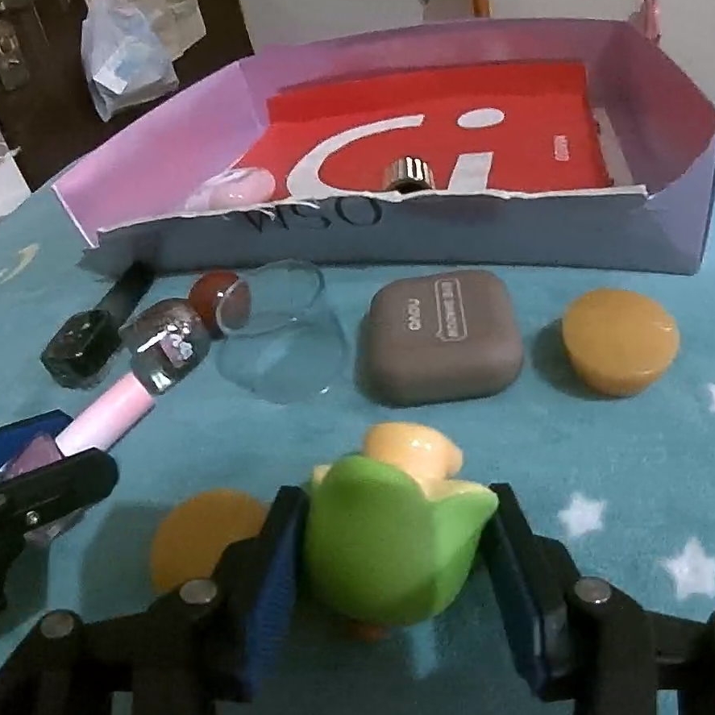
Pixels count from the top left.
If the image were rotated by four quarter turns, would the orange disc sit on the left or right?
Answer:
right
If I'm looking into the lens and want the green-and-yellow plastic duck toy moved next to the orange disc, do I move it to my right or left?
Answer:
left
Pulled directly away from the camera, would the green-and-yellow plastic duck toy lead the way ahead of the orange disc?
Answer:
no
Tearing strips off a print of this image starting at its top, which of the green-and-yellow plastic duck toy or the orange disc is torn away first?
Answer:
the orange disc
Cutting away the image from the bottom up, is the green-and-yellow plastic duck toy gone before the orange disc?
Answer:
yes
